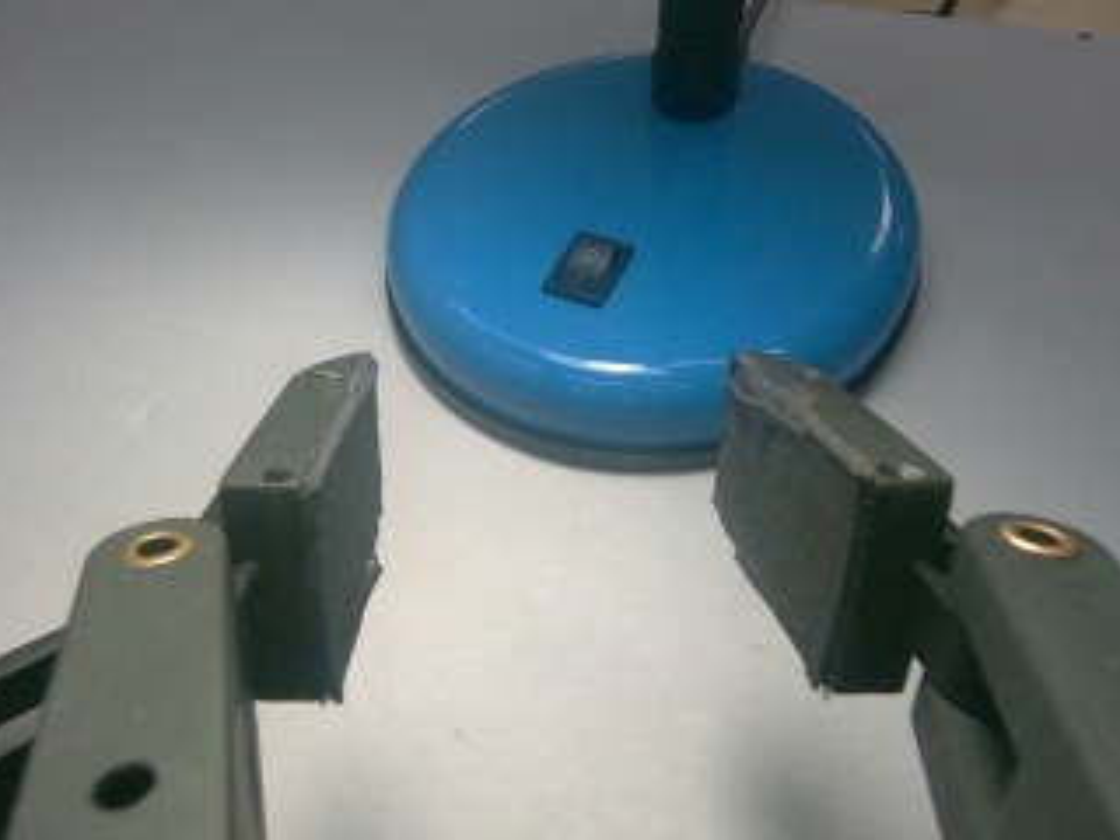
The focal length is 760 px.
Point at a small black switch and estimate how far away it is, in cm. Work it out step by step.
Pixel: (593, 264)
Opposite edges: (564, 255), (613, 283)
Span in the image = sqrt((613 - 564)^2 + (283 - 255)^2) = 56 px
Actual span ≈ 1.4 cm
Depth = focal length * actual span / span in the image = 760 * 1.4 / 56 = 19.0 cm
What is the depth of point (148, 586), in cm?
6.5
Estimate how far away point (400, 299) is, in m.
0.198
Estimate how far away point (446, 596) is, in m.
0.168
